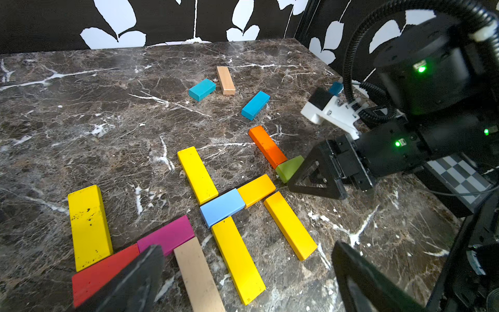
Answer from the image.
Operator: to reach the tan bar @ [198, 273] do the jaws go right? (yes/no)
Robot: No.
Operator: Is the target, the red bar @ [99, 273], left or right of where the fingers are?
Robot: left
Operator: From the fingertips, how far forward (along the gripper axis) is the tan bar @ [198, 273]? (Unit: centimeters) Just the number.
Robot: 5.8
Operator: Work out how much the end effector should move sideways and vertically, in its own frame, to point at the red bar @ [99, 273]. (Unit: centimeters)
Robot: left by 15.1; down by 10.1
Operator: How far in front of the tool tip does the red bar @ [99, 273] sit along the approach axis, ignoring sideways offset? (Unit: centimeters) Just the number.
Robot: 4.7
